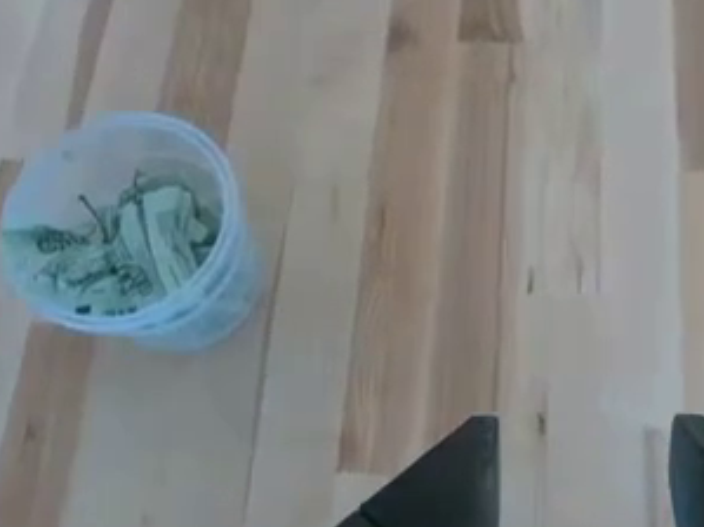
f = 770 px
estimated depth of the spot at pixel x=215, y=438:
0.411 m
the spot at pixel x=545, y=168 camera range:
0.429 m
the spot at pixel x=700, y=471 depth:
0.084 m
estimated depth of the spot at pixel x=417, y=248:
0.427 m
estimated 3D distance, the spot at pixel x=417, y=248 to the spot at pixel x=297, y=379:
0.096 m
